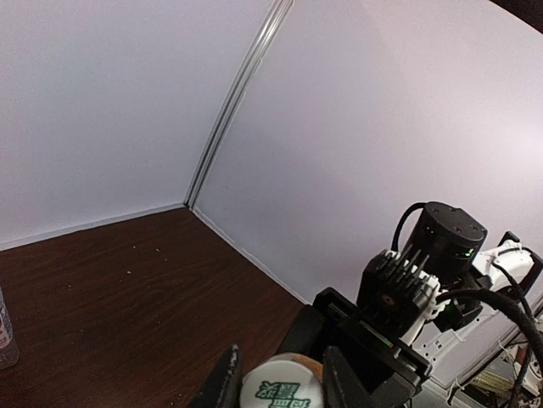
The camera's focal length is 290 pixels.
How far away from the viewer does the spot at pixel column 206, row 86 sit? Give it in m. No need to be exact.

0.69

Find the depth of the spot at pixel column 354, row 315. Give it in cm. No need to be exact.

18

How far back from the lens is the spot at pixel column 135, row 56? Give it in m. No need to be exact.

0.47

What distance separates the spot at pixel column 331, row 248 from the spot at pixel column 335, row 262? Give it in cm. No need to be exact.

4

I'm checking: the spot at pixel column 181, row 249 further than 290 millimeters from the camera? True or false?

True

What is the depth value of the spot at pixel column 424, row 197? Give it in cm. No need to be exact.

61

